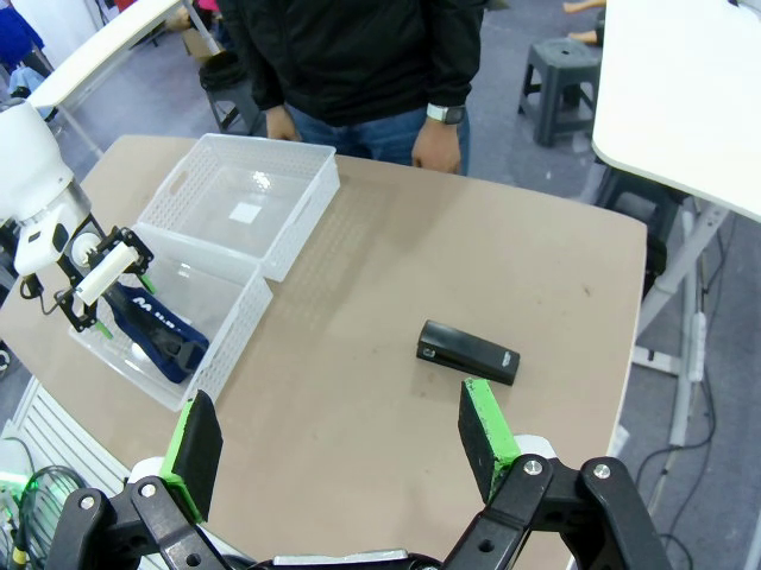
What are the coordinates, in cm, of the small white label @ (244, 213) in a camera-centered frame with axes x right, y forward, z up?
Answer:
(-22.5, 68.1, 13.2)
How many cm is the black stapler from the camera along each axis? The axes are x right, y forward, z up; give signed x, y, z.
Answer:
(6.9, 45.7, -5.5)
